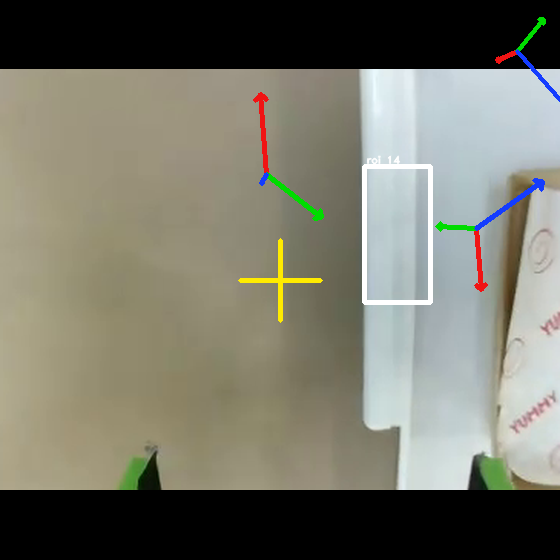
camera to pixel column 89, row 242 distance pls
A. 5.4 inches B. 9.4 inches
B.
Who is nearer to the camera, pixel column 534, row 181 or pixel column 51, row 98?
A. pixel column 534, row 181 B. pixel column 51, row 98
A.
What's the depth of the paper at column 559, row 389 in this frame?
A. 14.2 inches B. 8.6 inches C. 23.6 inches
B.
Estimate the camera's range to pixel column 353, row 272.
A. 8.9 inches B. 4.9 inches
A.
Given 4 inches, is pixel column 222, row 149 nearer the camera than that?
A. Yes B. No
B.
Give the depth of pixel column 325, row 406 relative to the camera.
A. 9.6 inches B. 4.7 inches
A.
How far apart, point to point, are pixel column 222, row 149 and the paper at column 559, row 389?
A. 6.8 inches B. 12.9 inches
A.
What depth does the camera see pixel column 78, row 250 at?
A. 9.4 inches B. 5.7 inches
A.
